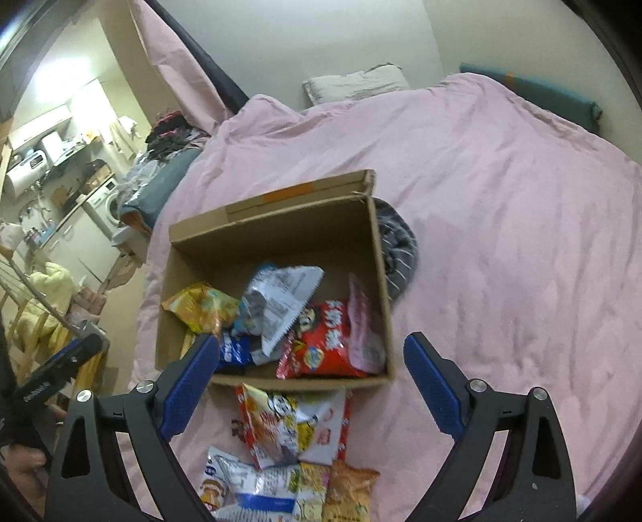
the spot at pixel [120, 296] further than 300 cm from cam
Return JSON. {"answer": false}
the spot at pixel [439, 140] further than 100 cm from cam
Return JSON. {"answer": false}
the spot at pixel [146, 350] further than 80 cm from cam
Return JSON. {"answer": false}
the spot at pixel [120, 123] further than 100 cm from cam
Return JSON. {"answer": true}
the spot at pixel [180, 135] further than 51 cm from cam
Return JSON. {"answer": true}
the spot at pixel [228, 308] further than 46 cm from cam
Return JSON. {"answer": false}
